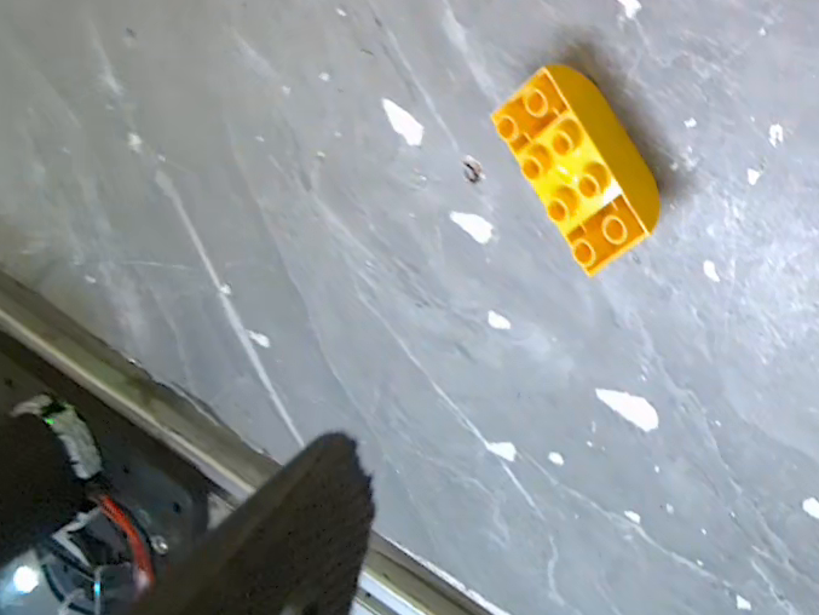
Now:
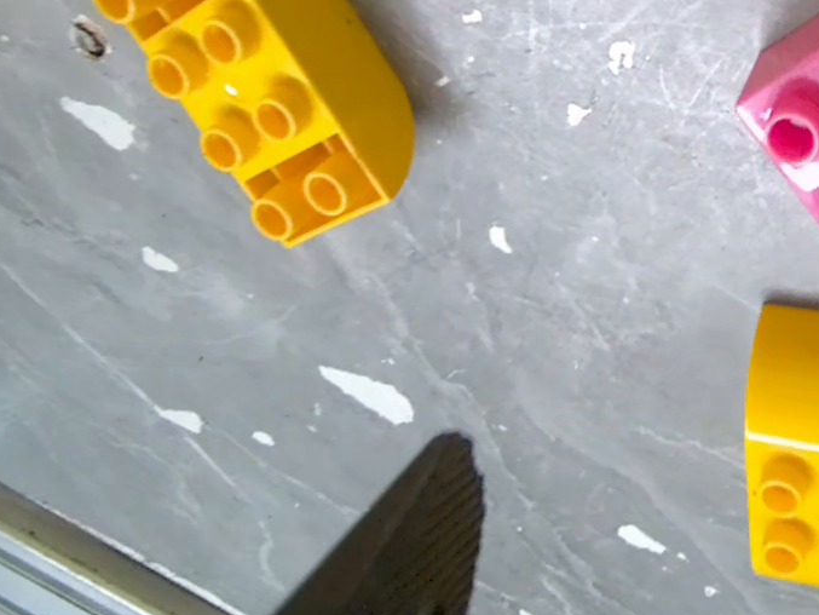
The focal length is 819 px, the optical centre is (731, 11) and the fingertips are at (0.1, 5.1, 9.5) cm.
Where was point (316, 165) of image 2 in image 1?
[609, 212]
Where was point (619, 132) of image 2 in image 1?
[779, 184]
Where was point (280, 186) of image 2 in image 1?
[588, 231]
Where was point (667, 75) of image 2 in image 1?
[804, 142]
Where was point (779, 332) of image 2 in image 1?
out of view
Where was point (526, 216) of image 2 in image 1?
[726, 251]
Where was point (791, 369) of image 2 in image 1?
out of view
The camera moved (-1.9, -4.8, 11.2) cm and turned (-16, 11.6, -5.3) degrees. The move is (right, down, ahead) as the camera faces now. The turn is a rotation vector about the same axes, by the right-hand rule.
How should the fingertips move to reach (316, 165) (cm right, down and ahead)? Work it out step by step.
In image 1: (609, 212)
Lens distortion: small
Without the rotation = (609, 212) rotated by (16, -11.6, 5.3) degrees = (429, -37)
Parallax in y = -37 - 165 = -202 px
Pixels from centre = -37 - 11 = -48 px
Depth = (focal length · move down - pixels from centre · move ahead) / parallax = (819 · (-4.8) - (-48) · 11.2) / (-202) = (-3931.2 - (-537.6)) / (-202) = -3393.6 / (-202) = 16.8 cm
Right of the camera ≈ -8.6 cm
Down from the camera ≈ 2.9 cm
From the fingertips = (right, down, depth) - fingertips = (-8.6, 2.9, 16.8) - (0.1, 5.1, 9.5) = (-8.7, -2.2, 7.3) cm
If I closed now, would that point be between the fingertips? no
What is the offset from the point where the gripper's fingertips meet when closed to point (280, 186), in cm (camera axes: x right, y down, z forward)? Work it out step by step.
In image 1: (588, 231)
Lens distortion: small
Without the rotation = (588, 231) rotated by (16, -11.6, 5.3) degrees = (406, -20)
Parallax in y = -20 - 186 = -206 px
Pixels from centre = -20 - 11 = -31 px
Depth = (focal length · move down - pixels from centre · move ahead) / parallax = (819 · (-4.8) - (-31) · 11.2) / (-206) = (-3931.2 - (-347.2)) / (-206) = -3584 / (-206) = 17.4 cm
Right of the camera ≈ -9.7 cm
Down from the camera ≈ 3.5 cm
From the fingertips = (right, down, depth) - fingertips = (-9.7, 3.5, 17.4) - (0.1, 5.1, 9.5) = (-9.8, -1.6, 7.9) cm
If I closed now, would that point be between the fingertips? no
